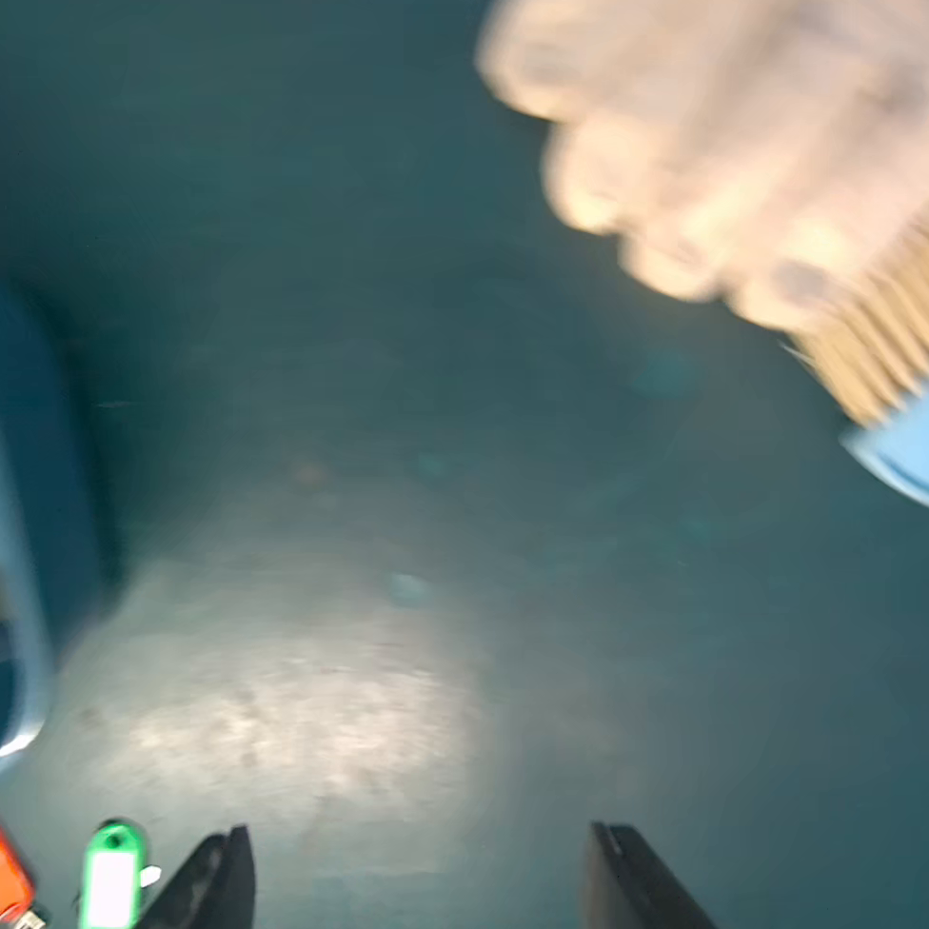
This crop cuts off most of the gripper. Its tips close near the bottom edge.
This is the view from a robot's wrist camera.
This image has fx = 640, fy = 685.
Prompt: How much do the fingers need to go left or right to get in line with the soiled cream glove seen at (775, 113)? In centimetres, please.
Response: right by 10.6

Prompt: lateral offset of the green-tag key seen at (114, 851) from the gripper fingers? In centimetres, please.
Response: left by 12.8

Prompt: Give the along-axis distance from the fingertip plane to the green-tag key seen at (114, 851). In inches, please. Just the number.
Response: 4.8

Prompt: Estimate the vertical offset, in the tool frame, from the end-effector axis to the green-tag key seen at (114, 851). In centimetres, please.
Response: down by 15.1

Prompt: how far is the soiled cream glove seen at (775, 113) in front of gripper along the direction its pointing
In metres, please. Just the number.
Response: 0.161

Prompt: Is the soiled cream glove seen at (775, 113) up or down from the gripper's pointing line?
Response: up

